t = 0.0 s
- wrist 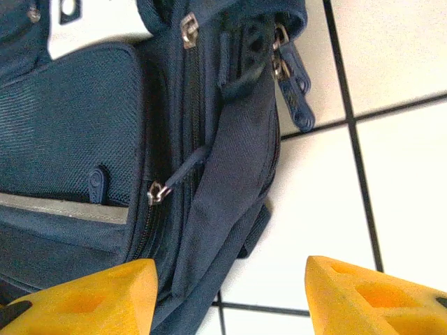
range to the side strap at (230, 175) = 14.0cm.
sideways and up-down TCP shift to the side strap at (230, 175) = Right 0.2cm / up 0.8cm.
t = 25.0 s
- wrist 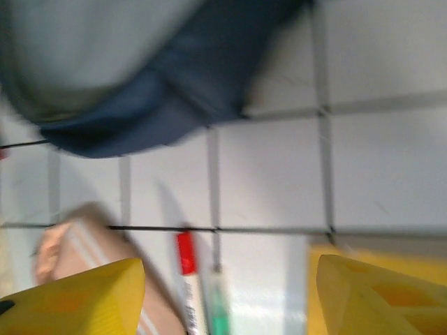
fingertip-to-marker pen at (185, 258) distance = 16.6cm.
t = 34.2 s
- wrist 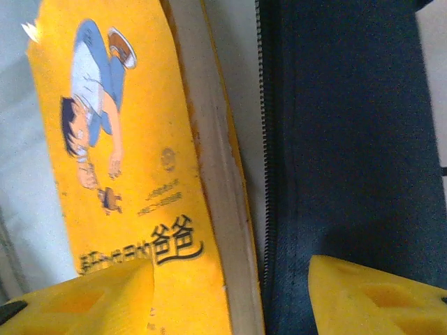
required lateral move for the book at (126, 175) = Left.
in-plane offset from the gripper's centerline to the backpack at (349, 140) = Right 3.7cm / up 4.3cm.
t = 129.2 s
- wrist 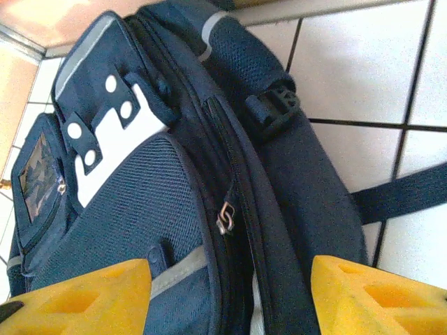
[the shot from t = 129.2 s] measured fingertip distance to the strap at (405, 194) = 14.6cm.
